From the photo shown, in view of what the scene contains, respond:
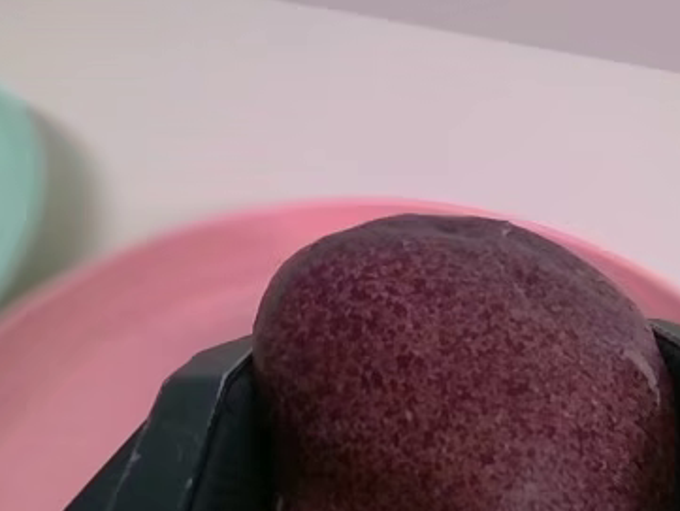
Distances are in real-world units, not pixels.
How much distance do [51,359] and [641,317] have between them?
0.136 meters

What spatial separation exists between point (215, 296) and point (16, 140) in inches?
3.26

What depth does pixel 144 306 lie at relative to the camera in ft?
0.613

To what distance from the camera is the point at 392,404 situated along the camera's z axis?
0.073 metres

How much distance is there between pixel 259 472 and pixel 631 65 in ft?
0.869

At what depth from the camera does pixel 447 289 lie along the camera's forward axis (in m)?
0.079

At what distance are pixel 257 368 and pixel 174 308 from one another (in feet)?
0.350

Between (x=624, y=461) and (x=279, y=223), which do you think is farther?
(x=279, y=223)

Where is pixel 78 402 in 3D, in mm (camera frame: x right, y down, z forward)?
(-59, 33, 169)

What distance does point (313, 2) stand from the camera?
0.338m

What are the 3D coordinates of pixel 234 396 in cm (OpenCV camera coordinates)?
(-1.1, 1.5, 8.1)

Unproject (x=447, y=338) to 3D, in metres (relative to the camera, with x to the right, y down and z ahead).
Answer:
(0.011, 0.008, 0.075)

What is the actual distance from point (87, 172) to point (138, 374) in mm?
94

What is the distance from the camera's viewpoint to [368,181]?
9.38 inches

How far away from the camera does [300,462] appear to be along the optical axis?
0.079 meters

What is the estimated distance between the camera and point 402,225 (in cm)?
9.1

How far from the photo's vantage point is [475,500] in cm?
6.9

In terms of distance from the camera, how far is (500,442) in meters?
0.070

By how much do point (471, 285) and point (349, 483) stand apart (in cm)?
2.4
